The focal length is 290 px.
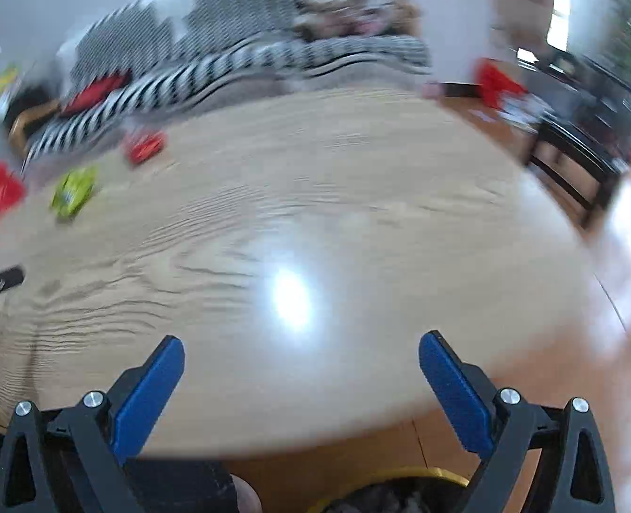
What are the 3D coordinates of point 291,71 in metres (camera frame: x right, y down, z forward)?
(-0.068, -0.567, 0.760)

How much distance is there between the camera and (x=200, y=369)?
0.167 metres

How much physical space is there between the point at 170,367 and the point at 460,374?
105 millimetres

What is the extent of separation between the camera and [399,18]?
758 millimetres

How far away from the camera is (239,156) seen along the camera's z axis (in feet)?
1.127

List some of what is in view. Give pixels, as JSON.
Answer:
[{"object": "dark side table", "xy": [585, 155]}]

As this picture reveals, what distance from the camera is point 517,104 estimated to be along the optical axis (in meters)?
1.467

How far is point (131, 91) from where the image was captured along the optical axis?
2.502 ft

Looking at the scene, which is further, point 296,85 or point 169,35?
point 169,35

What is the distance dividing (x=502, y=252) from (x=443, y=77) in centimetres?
192.5

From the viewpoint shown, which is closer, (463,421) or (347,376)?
(463,421)

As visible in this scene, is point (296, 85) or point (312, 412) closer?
point (312, 412)

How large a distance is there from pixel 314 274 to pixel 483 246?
0.141 metres

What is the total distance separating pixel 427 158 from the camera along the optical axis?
0.302 meters

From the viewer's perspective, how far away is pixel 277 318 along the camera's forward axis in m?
0.188

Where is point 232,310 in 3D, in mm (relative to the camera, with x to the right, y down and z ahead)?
(-58, 38, 195)

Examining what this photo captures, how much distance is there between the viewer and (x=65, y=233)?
0.294m

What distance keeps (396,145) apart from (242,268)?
237 millimetres
